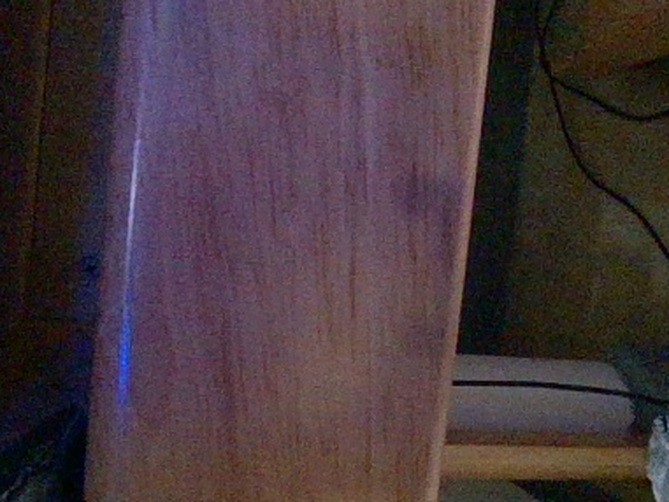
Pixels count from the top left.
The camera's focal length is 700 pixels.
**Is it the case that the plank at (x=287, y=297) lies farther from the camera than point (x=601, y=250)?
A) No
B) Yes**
A

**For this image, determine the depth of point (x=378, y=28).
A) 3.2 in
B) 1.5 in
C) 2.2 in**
A

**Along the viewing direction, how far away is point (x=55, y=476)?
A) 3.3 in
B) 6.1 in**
A

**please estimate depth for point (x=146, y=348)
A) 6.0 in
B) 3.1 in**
B

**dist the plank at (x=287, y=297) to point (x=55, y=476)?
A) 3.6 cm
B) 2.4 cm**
A

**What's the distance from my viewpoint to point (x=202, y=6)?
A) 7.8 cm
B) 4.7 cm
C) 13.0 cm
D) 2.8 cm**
A

